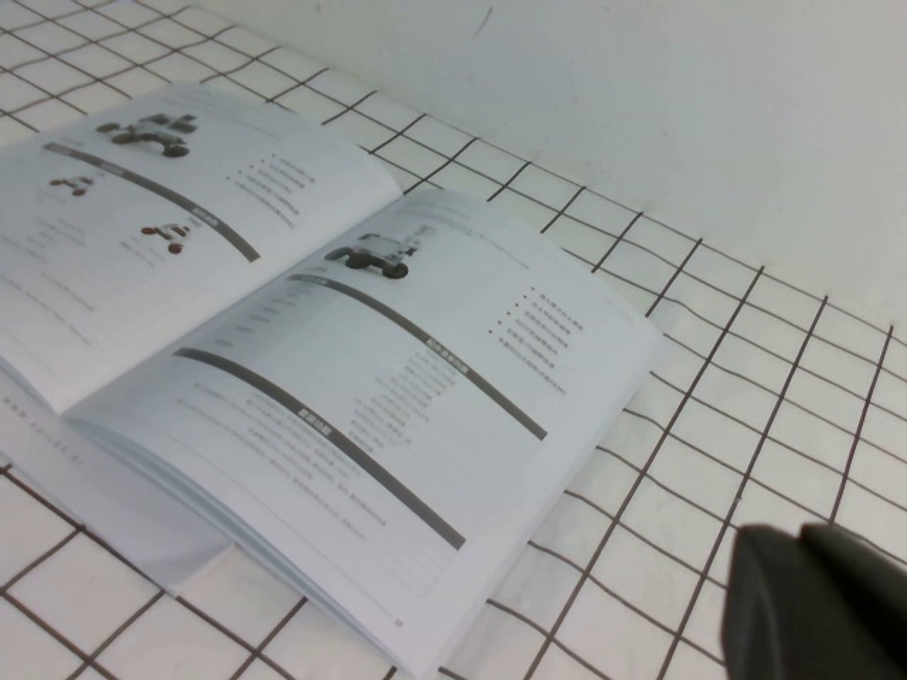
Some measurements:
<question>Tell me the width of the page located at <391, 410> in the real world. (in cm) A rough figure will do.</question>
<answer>20 cm</answer>
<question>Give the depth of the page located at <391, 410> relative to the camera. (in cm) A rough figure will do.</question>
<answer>42 cm</answer>
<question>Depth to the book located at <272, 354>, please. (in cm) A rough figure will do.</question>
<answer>43 cm</answer>
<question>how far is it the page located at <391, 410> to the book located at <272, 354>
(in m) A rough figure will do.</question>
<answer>0.07 m</answer>
